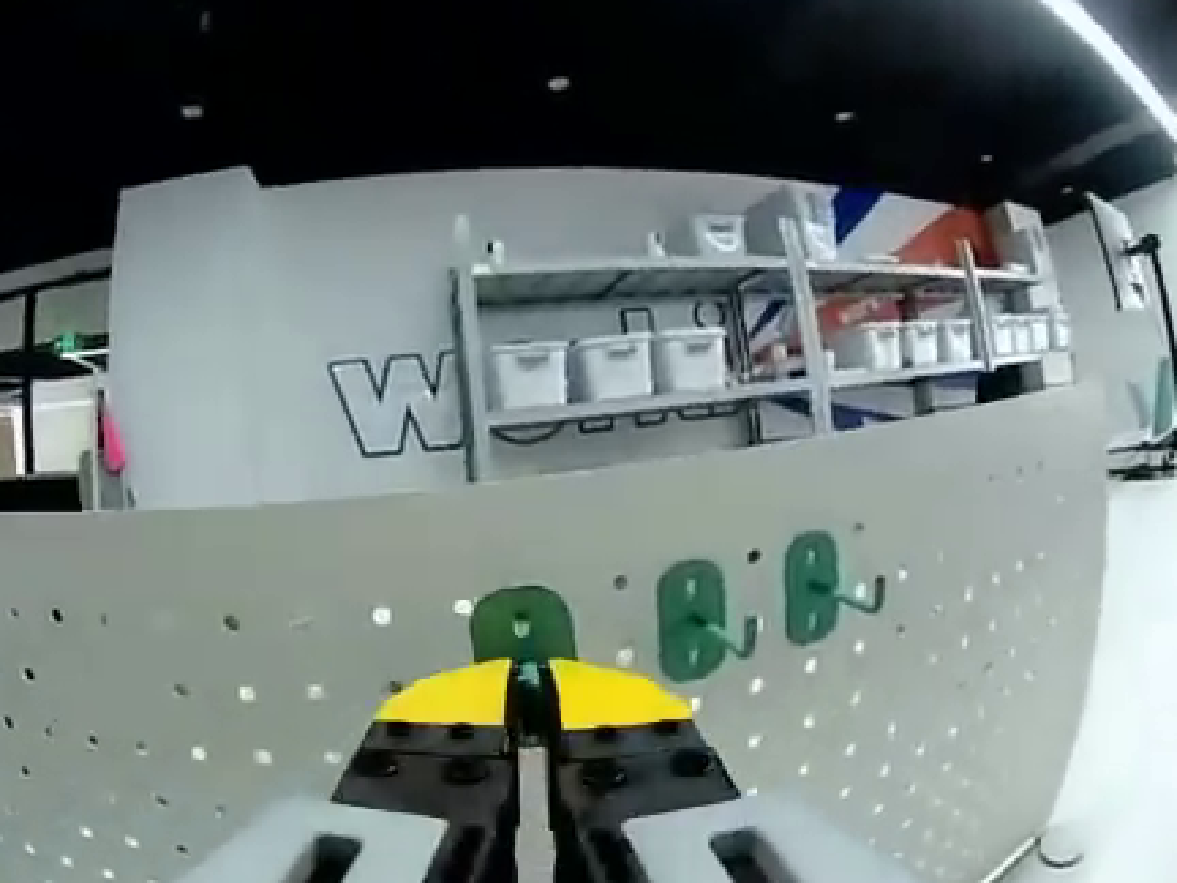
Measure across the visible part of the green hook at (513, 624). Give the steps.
Real size ≈ 2.4 cm
Edges: (469, 624), (573, 624)
Size in pixels = 573 − 469 = 104 px
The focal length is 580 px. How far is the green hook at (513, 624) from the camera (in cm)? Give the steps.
Distance from the camera = focal length × real size / size in pixels = 580 × 2.4 / 104 = 13.4 cm
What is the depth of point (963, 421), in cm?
21.1
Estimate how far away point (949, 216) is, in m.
3.560
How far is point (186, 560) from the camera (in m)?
0.161
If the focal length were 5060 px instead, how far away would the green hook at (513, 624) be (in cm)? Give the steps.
Distance from the camera = focal length × real size / size in pixels = 5060 × 2.4 / 104 = 116.8 cm
